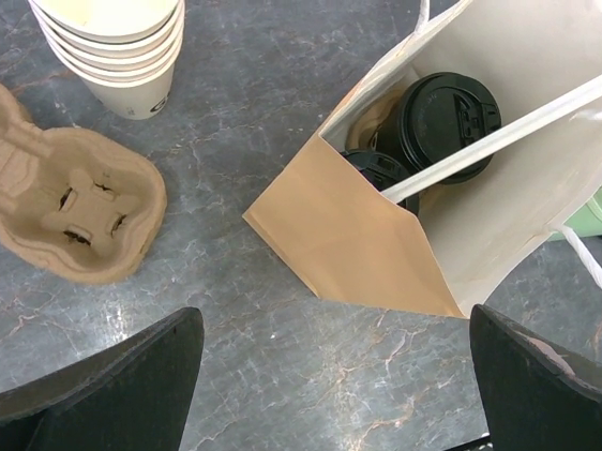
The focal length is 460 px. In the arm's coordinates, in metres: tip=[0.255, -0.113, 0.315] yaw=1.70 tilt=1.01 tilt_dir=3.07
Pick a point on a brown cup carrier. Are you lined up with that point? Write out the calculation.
Brown cup carrier: at (66, 190)
Going straight down, the gripper lands at: (242, 308)
Error right in the image ≈ -0.144 m
Error up in the image ≈ 0.097 m
Image right, in the arm's axes = (cos(yaw), sin(yaw)) = (cos(1.70), sin(1.70)) = (-0.129, 0.992)
Image up, in the arm's axes = (-sin(yaw), cos(yaw)) = (-0.992, -0.129)
Move = error right × image right + error up × image up = -0.144 × (-0.129, 0.992) + 0.097 × (-0.992, -0.129) = (-0.078, -0.155) m
Target = tip + move = (0.255, -0.113) + (-0.078, -0.155) = (0.177, -0.268) m
Distance to move = √((-0.078)² + (-0.155)²) = 0.174 m
Lined up (within 0.02 m)? 0.174 ≥ 0.02, so no
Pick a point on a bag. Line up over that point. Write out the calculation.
Bag: at (561, 56)
Going straight down, the gripper lands at: (242, 308)
Error right in the image ≈ 0.191 m
Error up in the image ≈ 0.170 m
Image right, in the arm's axes = (cos(yaw), sin(yaw)) = (cos(1.70), sin(1.70)) = (-0.129, 0.992)
Image up, in the arm's axes = (-sin(yaw), cos(yaw)) = (-0.992, -0.129)
Move = error right × image right + error up × image up = 0.191 × (-0.129, 0.992) + 0.170 × (-0.992, -0.129) = (-0.193, 0.168) m
Target = tip + move = (0.255, -0.113) + (-0.193, 0.168) = (0.062, 0.055) m
Distance to move = √((-0.193)² + 0.168²) = 0.256 m
Lined up already (within 0.02 m)? 0.256 ≥ 0.02, so no
